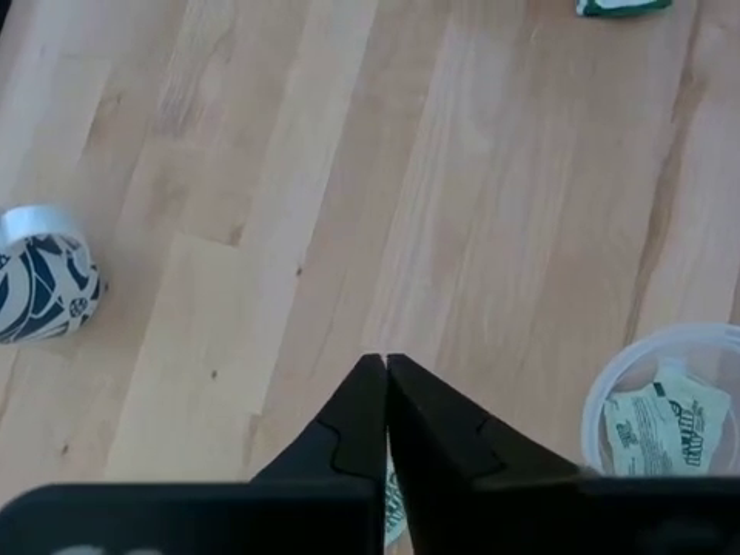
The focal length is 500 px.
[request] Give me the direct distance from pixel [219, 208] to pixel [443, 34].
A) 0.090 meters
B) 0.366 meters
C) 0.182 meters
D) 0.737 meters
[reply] C
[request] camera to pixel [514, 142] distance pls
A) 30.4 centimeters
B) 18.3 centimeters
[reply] A
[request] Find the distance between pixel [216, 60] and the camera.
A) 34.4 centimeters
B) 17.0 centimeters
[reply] A
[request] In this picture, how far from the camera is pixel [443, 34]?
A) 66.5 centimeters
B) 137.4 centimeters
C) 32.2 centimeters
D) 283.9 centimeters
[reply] C
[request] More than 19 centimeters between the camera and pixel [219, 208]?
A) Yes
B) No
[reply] A
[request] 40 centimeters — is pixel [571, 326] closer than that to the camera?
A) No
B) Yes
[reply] B
